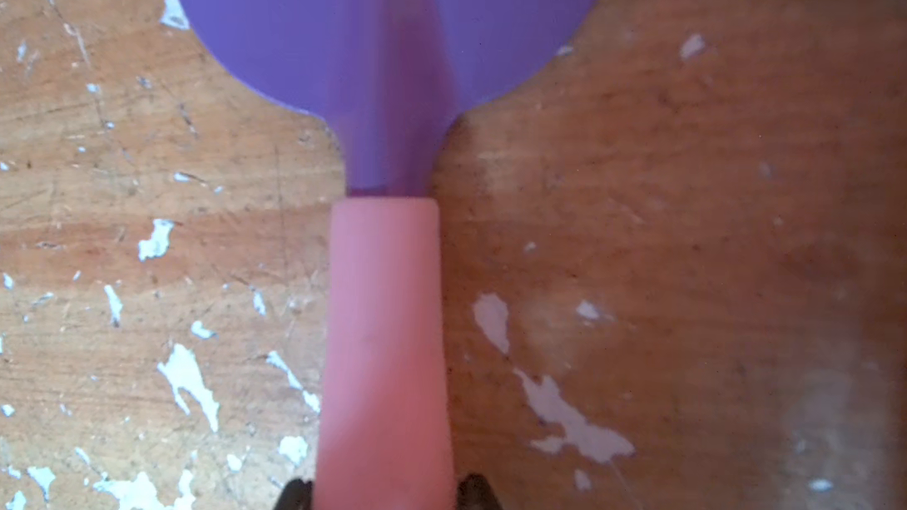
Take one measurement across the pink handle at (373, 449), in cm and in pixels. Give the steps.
Actual size: about 1.7 cm
Endpoints: (319, 449), (450, 449)
Size in the image = 450 - 319 = 131 px
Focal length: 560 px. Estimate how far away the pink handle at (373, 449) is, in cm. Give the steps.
Depth = focal length * actual size / size in the image = 560 * 1.7 / 131 = 7.3 cm
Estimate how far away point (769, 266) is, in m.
0.08
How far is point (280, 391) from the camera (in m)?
0.11
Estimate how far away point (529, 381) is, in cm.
9.4
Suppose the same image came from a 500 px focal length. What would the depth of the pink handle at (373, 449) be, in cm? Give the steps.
Depth = focal length * actual size / size in the image = 500 * 1.7 / 131 = 6.5 cm
